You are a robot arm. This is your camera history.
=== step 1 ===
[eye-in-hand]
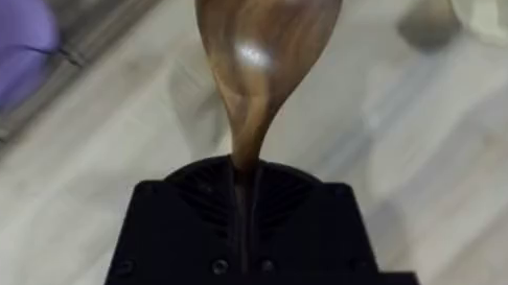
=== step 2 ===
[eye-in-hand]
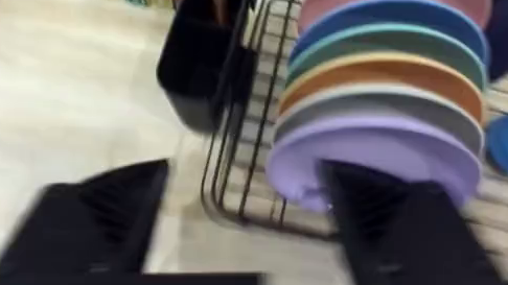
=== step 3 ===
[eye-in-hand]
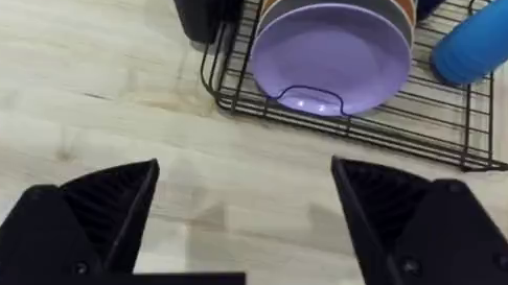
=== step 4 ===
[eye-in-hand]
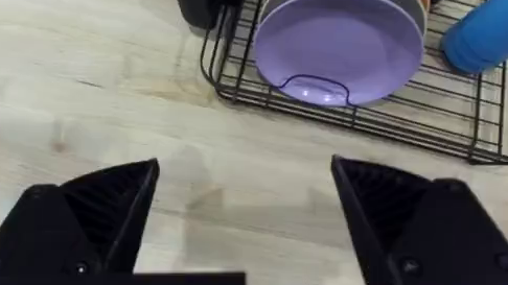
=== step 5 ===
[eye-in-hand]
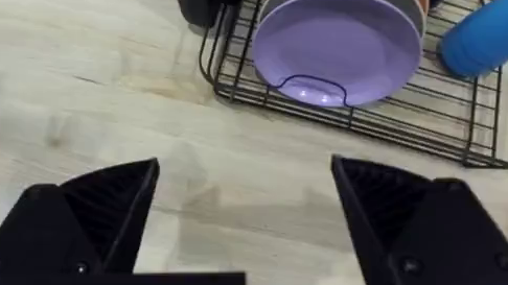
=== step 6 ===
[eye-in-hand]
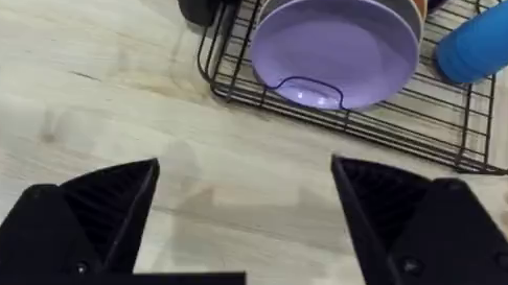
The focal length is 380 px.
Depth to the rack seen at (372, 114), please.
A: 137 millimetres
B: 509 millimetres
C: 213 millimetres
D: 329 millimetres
B: 509 millimetres
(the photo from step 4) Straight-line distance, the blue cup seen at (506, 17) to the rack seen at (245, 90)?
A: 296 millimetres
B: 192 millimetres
A: 296 millimetres
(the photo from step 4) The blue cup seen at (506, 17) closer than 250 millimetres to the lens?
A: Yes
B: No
B: No
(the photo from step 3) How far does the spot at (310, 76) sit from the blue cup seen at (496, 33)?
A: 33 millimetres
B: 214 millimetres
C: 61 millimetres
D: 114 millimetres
B: 214 millimetres
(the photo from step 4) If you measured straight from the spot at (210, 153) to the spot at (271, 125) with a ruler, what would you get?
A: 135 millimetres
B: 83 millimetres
B: 83 millimetres
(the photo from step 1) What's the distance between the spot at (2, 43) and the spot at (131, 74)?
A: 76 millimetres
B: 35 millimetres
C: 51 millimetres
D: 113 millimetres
D: 113 millimetres
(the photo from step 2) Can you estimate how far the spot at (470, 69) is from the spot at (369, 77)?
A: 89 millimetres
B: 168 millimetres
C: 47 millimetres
A: 89 millimetres
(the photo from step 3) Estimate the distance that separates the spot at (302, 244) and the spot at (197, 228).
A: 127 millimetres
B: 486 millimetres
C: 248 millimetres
A: 127 millimetres
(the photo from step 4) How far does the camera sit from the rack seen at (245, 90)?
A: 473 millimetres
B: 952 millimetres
A: 473 millimetres
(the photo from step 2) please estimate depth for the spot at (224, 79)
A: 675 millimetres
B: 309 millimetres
B: 309 millimetres
